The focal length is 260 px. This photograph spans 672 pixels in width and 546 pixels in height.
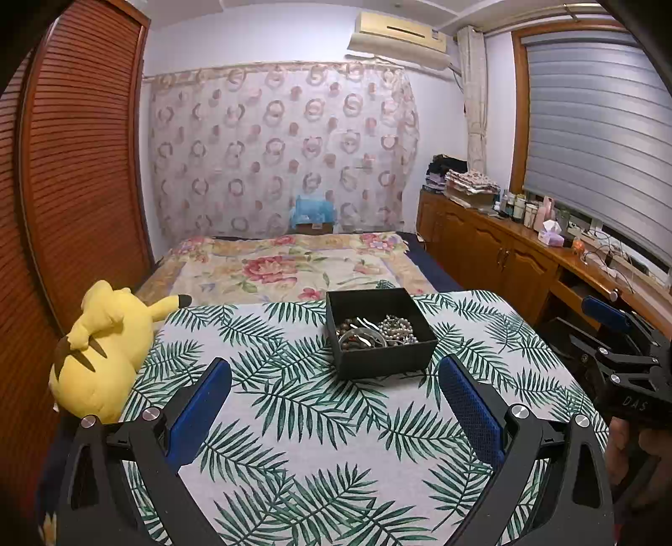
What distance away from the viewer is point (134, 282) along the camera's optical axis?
96.8cm

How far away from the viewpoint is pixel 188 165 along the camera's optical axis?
67.65 inches

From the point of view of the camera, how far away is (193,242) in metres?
1.34

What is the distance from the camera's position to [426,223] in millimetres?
2208

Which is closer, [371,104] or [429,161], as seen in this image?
[371,104]

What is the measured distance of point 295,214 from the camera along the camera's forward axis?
6.862 feet

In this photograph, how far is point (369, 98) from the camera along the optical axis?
1723 mm

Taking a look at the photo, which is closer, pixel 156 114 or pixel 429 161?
pixel 156 114

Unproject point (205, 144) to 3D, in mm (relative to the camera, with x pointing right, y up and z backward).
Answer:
(-1057, 1145, -1673)

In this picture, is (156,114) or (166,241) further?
(166,241)

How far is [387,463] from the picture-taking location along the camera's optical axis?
220 mm

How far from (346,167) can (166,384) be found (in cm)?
209.6

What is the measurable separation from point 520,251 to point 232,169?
2.13m

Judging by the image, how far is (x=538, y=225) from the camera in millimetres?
1226

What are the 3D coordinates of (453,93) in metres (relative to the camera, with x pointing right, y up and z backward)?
(1.111, 1.818, -1.754)

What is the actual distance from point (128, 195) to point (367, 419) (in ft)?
4.37

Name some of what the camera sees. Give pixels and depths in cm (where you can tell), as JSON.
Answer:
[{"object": "floral cover", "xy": [294, 264], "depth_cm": 124.9}, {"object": "yellow plush toy", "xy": [101, 349]}, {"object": "wooden cabinet", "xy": [504, 260], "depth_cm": 130.8}, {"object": "palm-leaf tablecloth", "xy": [294, 403], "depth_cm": 28.4}, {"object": "black open box", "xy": [380, 332], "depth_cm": 37.0}]

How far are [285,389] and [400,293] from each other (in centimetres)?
23.0
